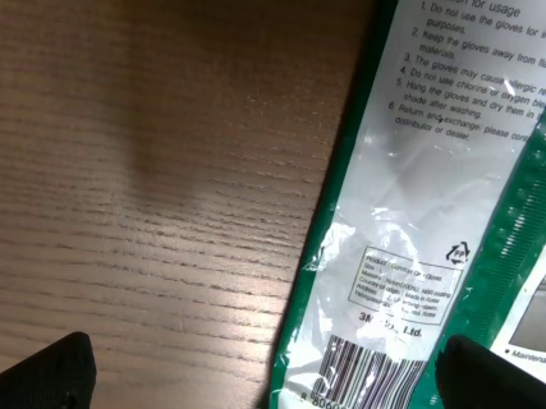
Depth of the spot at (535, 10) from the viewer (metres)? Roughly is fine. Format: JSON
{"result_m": 0.11}
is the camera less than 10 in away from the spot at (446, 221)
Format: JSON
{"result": true}
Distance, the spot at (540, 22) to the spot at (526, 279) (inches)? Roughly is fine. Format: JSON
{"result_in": 3}
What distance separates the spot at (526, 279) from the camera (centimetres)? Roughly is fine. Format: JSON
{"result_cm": 14}
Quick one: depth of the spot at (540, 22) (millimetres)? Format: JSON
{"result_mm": 116}
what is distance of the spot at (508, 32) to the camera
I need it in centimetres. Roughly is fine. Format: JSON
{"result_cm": 12}
